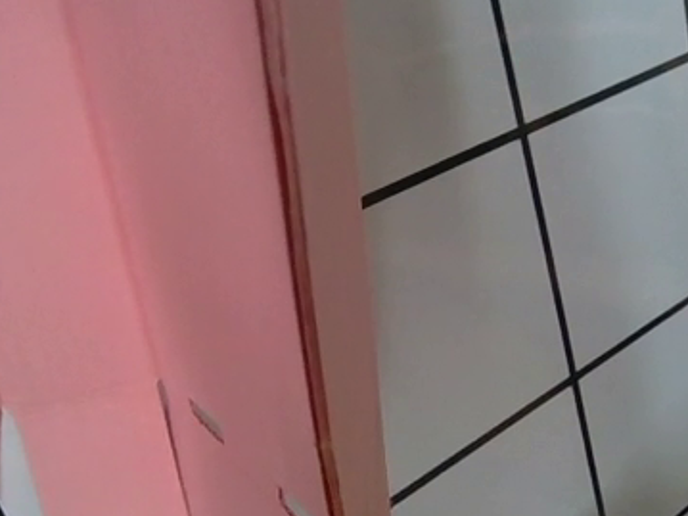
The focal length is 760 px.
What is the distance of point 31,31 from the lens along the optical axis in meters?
0.177

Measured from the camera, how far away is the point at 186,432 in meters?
0.190

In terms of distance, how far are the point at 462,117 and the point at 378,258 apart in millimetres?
55

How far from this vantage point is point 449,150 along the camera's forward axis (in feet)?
0.826

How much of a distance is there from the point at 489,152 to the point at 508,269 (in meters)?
0.042

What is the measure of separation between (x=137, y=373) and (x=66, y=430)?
0.076 ft

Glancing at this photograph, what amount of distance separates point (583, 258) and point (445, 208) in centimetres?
7.2

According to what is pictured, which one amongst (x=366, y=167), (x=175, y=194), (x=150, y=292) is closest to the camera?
(x=175, y=194)

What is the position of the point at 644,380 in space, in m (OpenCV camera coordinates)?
(0.129, 0.053, 0.320)

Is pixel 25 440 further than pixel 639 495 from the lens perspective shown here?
No

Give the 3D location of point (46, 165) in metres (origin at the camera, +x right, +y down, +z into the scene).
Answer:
(-0.071, -0.022, 0.183)

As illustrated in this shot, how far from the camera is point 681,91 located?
31.2cm

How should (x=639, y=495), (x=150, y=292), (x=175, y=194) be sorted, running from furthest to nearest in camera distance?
(x=639, y=495) > (x=150, y=292) > (x=175, y=194)

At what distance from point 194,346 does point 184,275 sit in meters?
0.017

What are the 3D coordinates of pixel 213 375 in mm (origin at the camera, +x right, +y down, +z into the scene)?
(-26, 24, 152)

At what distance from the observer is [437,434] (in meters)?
0.262

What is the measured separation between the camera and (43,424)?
0.190m

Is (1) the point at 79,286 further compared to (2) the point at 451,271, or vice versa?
(2) the point at 451,271

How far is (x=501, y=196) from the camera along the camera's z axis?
266 millimetres

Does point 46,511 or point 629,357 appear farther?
point 629,357

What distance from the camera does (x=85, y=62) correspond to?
0.178 m

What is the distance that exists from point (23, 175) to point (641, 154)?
0.229 m

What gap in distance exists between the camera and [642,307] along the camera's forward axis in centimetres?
31.4
